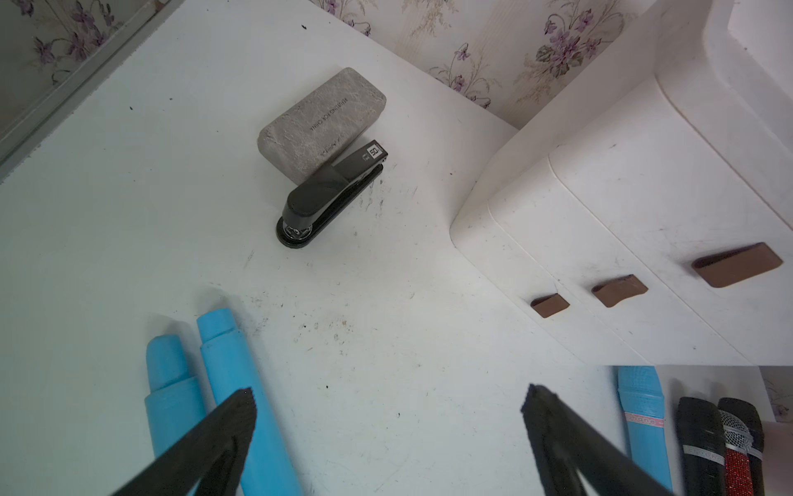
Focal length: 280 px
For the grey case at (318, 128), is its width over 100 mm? No.
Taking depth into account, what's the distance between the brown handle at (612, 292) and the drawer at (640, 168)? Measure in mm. 116 mm.
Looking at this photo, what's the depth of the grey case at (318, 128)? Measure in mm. 302 mm.
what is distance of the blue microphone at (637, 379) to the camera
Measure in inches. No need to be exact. 14 in.
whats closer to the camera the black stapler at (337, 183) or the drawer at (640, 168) The drawer.
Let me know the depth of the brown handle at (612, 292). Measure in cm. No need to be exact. 24 cm.
